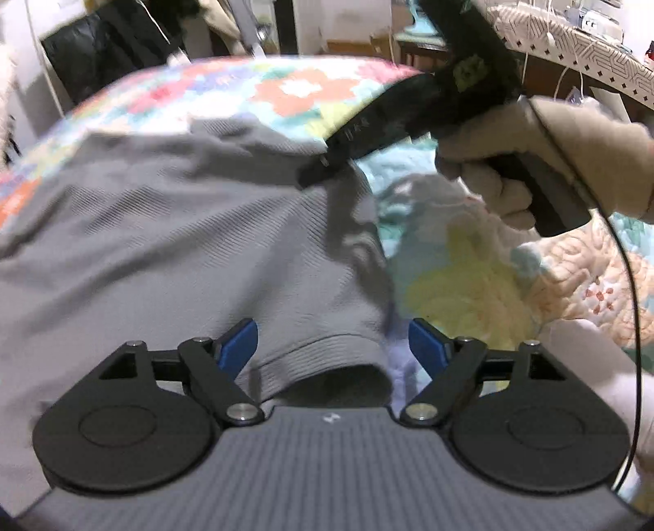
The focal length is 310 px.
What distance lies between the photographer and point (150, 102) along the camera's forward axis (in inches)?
20.16

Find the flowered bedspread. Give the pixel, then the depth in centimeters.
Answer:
(471, 277), 19.8 centimeters

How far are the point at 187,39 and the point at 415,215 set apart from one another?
1.731 metres

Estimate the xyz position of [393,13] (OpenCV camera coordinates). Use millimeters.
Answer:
(573, -2191, 2079)

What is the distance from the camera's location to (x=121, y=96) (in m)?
0.606

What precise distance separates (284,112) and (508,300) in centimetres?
36.2

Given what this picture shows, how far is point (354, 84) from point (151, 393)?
498mm

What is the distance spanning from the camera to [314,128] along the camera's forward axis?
353mm

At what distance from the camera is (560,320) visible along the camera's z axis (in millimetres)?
183

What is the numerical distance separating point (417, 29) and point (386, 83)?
4.967 feet

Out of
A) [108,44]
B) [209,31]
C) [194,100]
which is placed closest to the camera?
[194,100]

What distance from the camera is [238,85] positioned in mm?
490

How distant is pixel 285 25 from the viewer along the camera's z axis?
2.034 metres

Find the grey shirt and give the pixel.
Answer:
[184,246]

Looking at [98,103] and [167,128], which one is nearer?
[167,128]

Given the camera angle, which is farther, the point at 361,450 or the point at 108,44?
the point at 108,44

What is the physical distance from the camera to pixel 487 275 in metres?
0.200

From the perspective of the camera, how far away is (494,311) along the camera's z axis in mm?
181

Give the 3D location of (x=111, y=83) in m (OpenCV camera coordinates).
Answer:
(-0.957, -0.755, 0.921)
